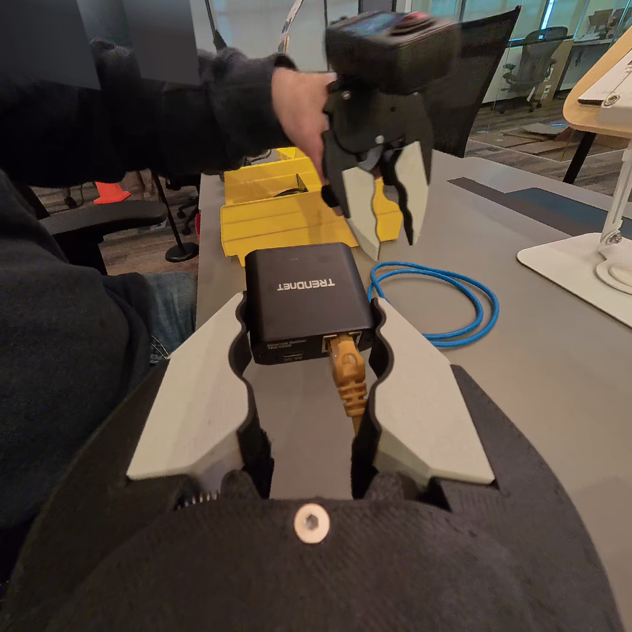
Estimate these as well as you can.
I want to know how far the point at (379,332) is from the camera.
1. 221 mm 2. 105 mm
2. 105 mm
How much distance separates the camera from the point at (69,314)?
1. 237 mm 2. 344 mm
1. 237 mm
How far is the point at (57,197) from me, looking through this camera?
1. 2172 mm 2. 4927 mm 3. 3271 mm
3. 3271 mm
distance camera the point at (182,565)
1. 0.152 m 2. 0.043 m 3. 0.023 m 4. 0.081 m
2. 0.043 m
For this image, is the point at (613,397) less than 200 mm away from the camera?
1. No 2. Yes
1. No
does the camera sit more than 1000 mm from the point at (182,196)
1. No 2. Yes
2. Yes
